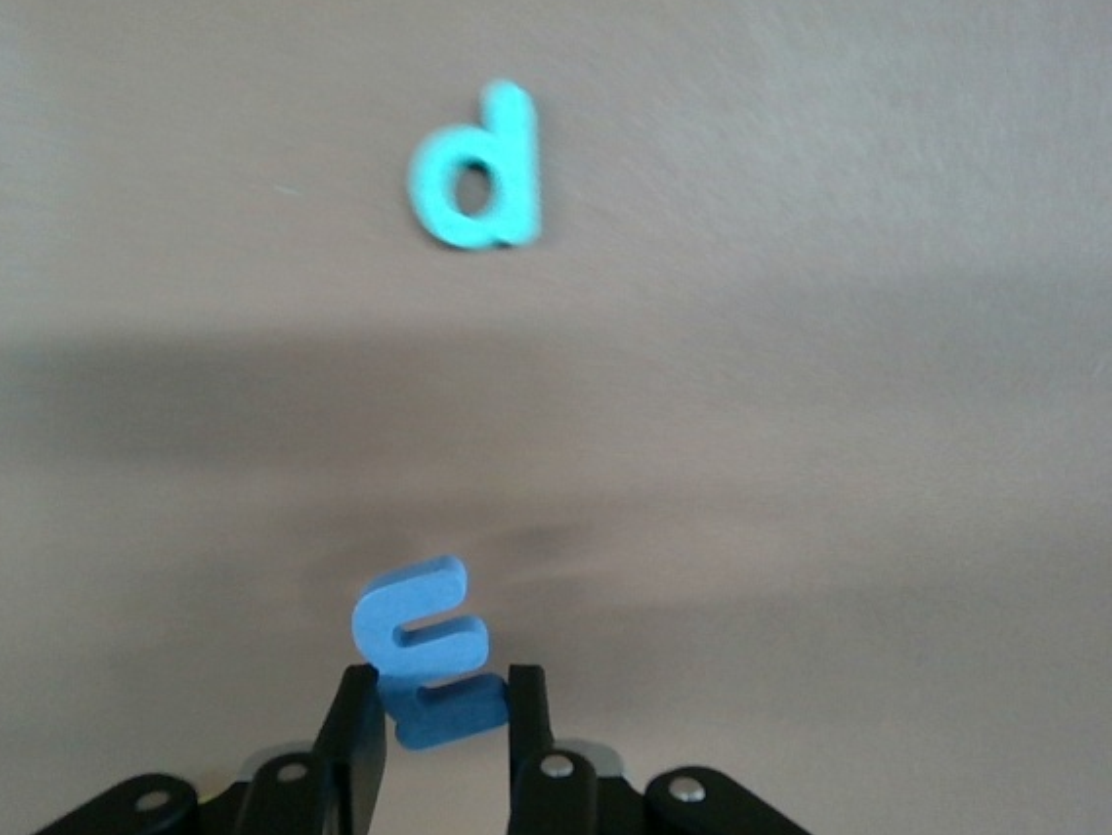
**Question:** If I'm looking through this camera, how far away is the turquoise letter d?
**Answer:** 16 centimeters.

